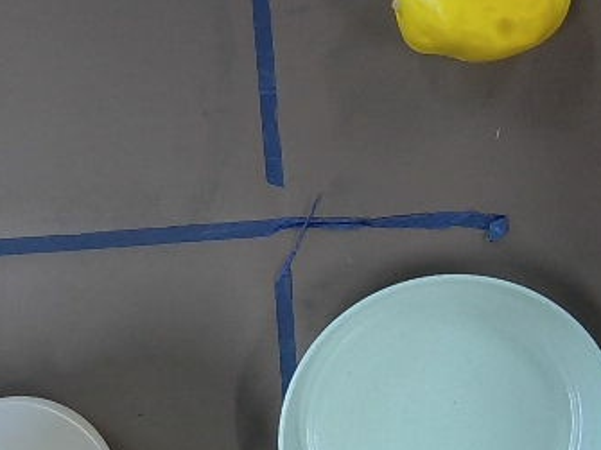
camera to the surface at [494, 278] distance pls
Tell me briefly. The surface at [494, 278] sits about 46.7 cm away.
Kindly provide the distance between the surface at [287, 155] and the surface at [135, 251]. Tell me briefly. Around 10.6 cm.
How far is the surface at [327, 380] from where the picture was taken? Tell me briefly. It's about 48.2 cm away.
